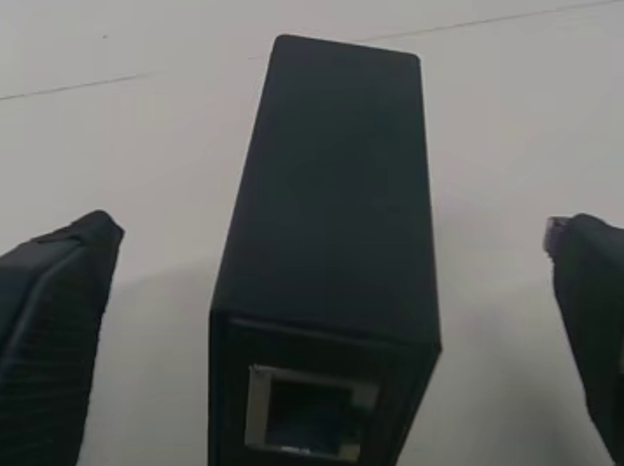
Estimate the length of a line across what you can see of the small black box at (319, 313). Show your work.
True span ≈ 2.2 cm
Opposite edges: (213, 298), (440, 331)
Span in the image = √((440 - 213)² + (331 - 298)²) = 229 px
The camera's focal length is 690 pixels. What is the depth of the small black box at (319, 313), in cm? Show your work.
Distance from the camera = focal length · true span / span in the image = 690 · 2.2 / 229 = 6.6 cm
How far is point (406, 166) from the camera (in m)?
0.087
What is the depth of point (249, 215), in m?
0.077
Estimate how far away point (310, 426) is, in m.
0.074
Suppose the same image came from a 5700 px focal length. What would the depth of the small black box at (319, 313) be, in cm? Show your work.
Distance from the camera = focal length · true span / span in the image = 5700 · 2.2 / 229 = 54.8 cm
